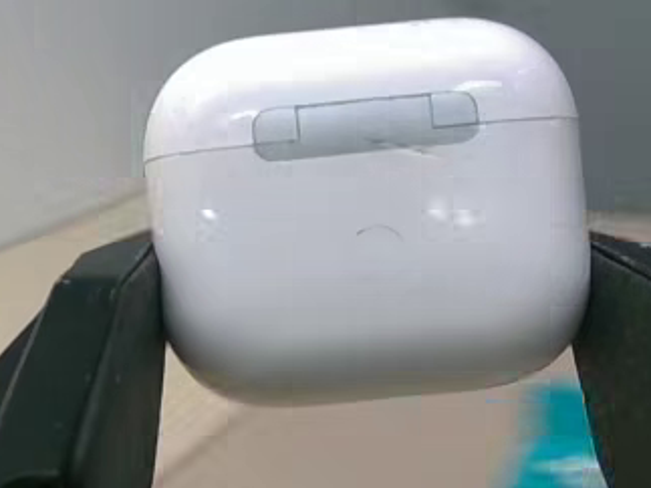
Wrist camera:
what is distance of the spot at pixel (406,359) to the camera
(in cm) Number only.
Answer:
8.9
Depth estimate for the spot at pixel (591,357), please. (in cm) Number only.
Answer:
9.6
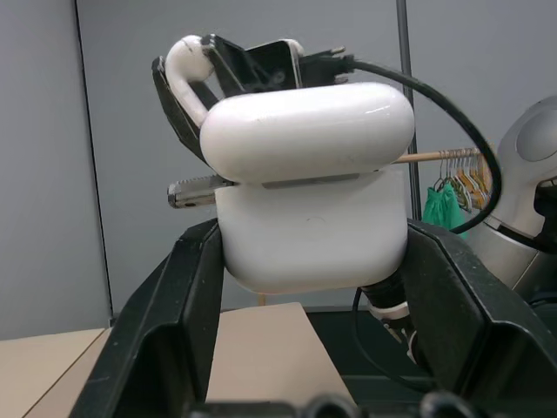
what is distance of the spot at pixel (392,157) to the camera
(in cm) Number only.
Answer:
7.9
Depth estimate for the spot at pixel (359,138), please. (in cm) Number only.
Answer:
7.4
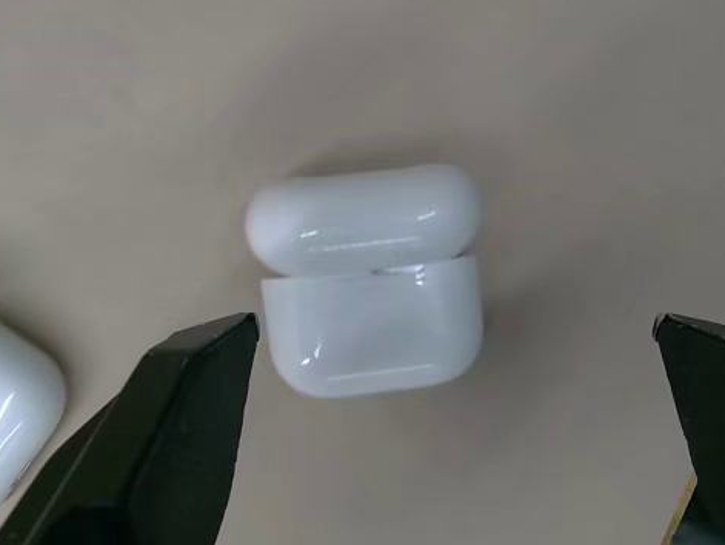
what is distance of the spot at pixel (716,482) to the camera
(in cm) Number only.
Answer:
8.0
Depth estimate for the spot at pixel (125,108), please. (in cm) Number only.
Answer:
14.4
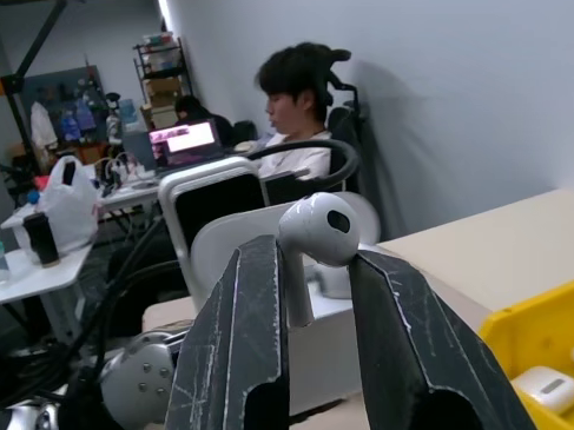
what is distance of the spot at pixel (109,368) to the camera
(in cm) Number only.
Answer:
27.4
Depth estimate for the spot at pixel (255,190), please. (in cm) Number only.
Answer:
22.1
